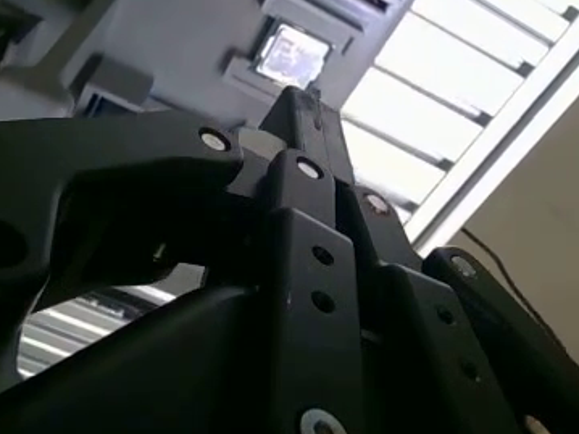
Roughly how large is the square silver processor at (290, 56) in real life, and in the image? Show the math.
Real size ≈ 3.5 cm
Edges: (265, 45), (321, 71)
Size in the image = √((321 − 265)² + (71 − 45)²) = 62 px
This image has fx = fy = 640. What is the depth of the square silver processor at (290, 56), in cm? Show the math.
Distance = focal length × real size ÷ size in the image = 640 × 3.5 ÷ 62 = 36.1 cm
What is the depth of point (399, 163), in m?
0.417
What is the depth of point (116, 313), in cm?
48.3
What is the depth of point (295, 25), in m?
0.350
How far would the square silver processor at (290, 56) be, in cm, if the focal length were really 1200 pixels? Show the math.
Distance = focal length × real size ÷ size in the image = 1200 × 3.5 ÷ 62 = 67.7 cm
